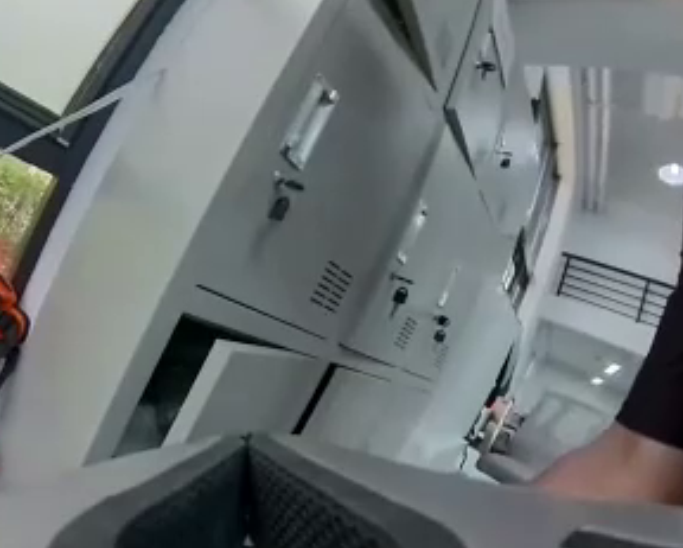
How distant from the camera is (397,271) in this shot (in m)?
0.618

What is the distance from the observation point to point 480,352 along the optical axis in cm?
115.9

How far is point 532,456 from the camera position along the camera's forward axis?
187.0 centimetres

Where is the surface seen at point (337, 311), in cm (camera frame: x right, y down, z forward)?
(-0.4, 5.6, 53.2)

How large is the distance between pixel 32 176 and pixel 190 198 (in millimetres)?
715

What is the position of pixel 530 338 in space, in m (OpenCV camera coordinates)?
(3.280, 1.087, 6.109)

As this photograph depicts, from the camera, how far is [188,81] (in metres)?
0.480

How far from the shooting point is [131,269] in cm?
35.7

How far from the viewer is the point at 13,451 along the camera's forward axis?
15.50 inches

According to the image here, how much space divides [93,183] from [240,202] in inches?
19.34

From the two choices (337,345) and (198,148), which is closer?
(198,148)

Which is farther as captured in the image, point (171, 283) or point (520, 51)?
point (520, 51)

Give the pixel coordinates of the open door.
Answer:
[245,385]

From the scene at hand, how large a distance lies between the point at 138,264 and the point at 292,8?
0.366 meters

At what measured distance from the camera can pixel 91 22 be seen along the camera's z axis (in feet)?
2.279

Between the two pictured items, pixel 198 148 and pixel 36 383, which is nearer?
pixel 198 148

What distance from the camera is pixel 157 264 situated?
0.329m

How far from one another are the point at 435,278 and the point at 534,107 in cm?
265.2
